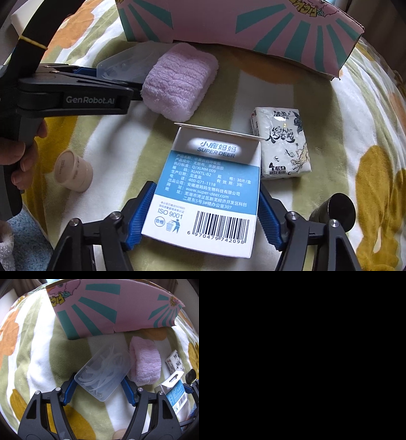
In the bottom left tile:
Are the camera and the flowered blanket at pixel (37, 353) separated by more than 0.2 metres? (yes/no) no
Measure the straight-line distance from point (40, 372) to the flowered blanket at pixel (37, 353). Just about 0.047 metres.
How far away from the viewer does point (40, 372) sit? Around 0.117 metres.
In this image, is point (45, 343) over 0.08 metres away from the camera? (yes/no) yes
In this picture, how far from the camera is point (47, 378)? 0.115 metres from the camera.
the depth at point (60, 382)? Its depth is about 0.114 metres.
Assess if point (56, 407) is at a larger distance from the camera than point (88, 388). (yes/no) no
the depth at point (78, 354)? Its depth is about 0.131 metres.
